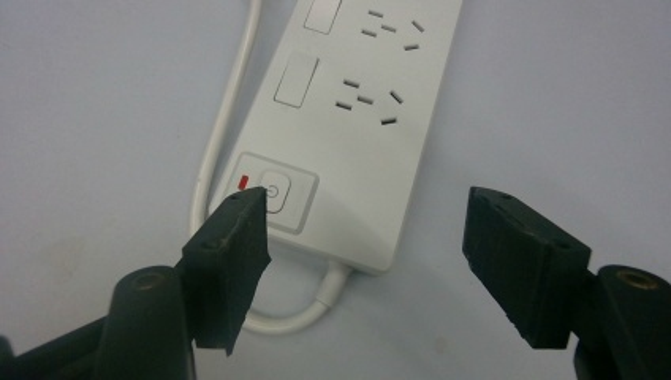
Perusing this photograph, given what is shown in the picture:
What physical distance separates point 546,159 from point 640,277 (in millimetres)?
145

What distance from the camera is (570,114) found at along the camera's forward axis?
19.9 cm

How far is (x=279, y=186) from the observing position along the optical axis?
0.153m

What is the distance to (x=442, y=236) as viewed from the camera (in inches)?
7.02

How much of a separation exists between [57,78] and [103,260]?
0.352 ft

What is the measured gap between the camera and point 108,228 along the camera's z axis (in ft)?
0.565

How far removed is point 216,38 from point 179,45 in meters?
0.021

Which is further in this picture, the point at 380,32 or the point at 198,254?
the point at 380,32

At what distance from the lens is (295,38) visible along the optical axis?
0.174 meters

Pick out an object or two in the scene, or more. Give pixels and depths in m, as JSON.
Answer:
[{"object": "power switch", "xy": [274, 192], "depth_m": 0.152}]

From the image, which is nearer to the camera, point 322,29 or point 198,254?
point 198,254

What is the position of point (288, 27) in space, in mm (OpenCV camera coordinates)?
(-24, -83, 176)

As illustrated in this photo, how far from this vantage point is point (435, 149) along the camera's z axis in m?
0.190

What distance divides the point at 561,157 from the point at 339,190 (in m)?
0.131

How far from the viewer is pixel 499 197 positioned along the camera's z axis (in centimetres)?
9.1

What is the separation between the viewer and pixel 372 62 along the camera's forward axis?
6.82 inches

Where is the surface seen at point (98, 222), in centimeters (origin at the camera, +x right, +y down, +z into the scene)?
(-11.9, 1.7, 17.3)

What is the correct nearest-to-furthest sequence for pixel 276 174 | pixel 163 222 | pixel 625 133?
pixel 276 174, pixel 163 222, pixel 625 133
